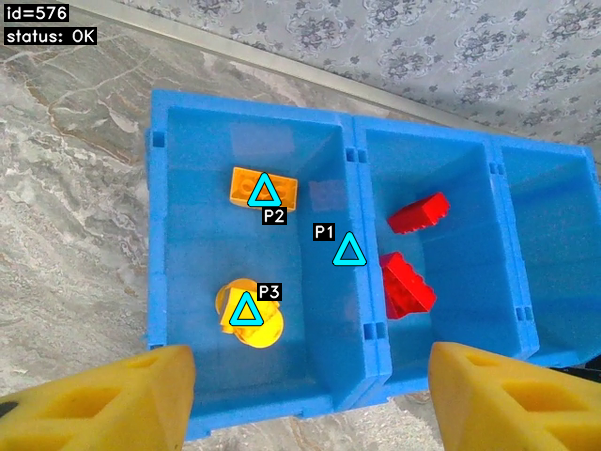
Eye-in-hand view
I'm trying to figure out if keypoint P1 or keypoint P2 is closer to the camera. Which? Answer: keypoint P1
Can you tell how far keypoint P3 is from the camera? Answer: ~28.3 centimetres
